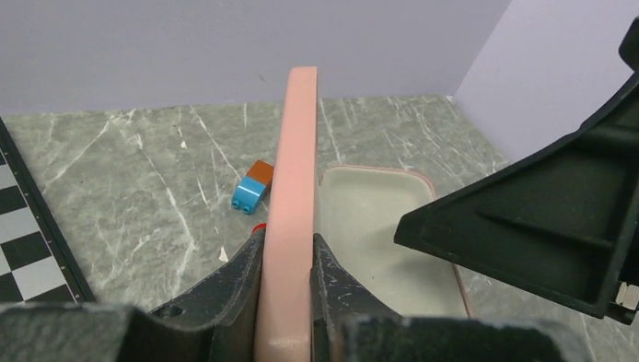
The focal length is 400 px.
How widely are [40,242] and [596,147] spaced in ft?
1.50

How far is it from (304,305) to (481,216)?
0.313ft

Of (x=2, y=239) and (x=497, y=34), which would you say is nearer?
(x=2, y=239)

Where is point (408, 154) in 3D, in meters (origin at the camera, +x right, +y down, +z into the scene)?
(0.158, -0.047, 0.716)

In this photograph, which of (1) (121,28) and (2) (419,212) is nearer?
(2) (419,212)

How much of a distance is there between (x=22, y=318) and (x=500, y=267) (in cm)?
15.7

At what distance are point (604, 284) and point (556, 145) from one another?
0.05m

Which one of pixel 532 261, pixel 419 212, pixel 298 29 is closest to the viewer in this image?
pixel 532 261

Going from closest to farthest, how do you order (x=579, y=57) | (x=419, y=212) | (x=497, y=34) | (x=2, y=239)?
(x=419, y=212) → (x=2, y=239) → (x=579, y=57) → (x=497, y=34)

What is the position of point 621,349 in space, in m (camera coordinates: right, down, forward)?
(0.414, 0.231, 0.544)

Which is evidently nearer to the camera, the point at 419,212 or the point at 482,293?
the point at 419,212

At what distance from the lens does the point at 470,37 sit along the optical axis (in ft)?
2.69

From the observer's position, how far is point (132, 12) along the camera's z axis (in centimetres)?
50.4

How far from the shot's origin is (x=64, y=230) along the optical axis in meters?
0.43

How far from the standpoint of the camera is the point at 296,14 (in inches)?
24.05

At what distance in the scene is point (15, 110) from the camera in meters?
0.52

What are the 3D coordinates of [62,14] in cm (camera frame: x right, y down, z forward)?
(-30.9, -20.0, 47.0)

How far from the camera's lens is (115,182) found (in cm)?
49.2

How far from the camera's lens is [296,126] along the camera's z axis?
0.16 meters

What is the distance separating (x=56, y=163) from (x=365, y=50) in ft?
1.71

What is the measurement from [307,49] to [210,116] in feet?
0.65

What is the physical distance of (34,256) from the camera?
0.38 m

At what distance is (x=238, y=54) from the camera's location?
0.62 m
